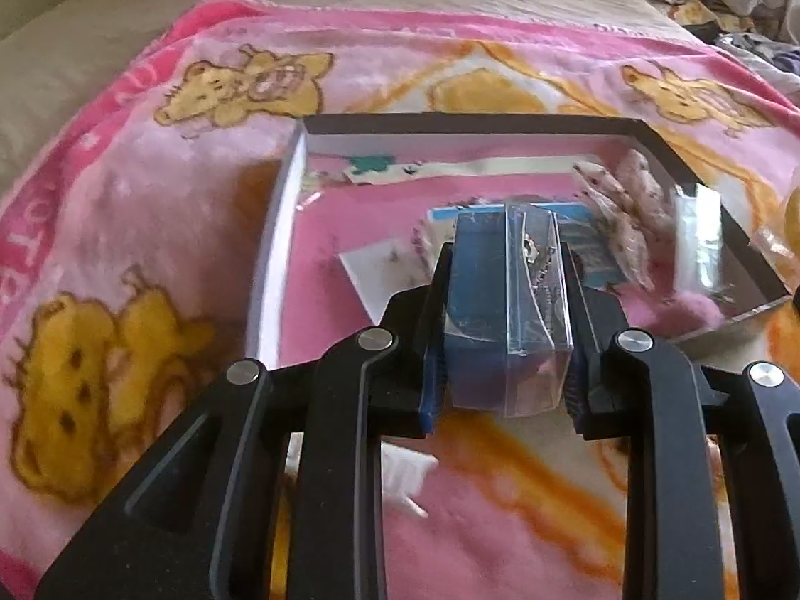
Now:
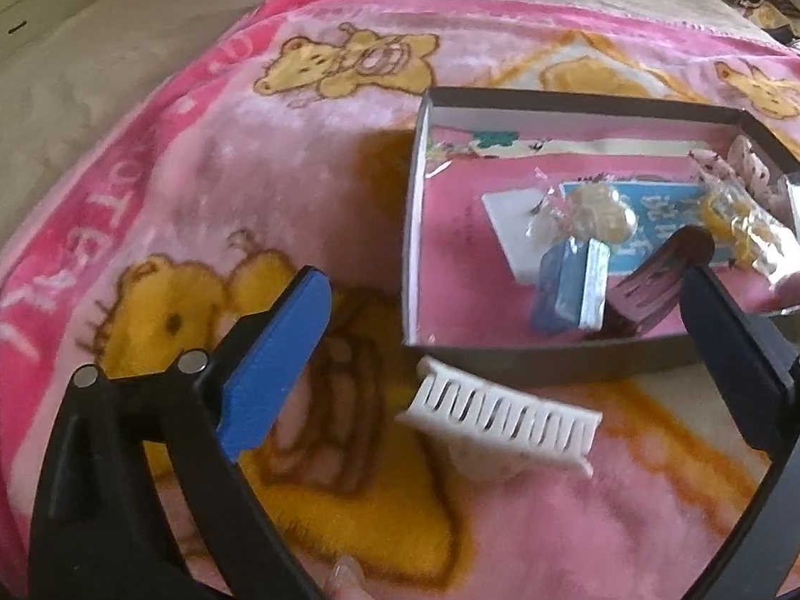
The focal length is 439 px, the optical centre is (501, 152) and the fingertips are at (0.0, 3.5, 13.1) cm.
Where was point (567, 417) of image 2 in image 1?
[395, 459]
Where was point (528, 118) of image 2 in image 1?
[406, 141]
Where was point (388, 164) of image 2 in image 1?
[261, 197]
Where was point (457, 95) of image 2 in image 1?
[333, 122]
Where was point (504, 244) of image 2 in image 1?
[367, 276]
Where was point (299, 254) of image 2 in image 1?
[178, 289]
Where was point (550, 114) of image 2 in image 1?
[429, 136]
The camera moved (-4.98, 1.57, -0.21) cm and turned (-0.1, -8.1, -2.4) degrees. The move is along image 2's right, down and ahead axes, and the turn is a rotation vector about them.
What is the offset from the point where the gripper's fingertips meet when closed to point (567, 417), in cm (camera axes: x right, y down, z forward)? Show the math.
In image 1: (395, 459)
Lens distortion: too large to triangulate
Depth by eye ~ 13.9 cm
Right of the camera ~ 2.4 cm
Down from the camera ~ 9.8 cm
Offset = (right, down, depth) - fingertips = (2.4, 9.8, 13.9) - (0.0, 3.5, 13.1) = (2.4, 6.3, 0.8) cm
Between the fingers? no
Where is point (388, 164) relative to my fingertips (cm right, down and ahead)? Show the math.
In image 1: (261, 197)
Lens distortion: too large to triangulate
Depth by eye ~ 30.5 cm
Right of the camera ~ -8.0 cm
Down from the camera ~ 0.9 cm
Offset = (right, down, depth) - fingertips = (-8.0, 0.9, 30.5) - (0.0, 3.5, 13.1) = (-8.0, -2.6, 17.4) cm
Between the fingers? no
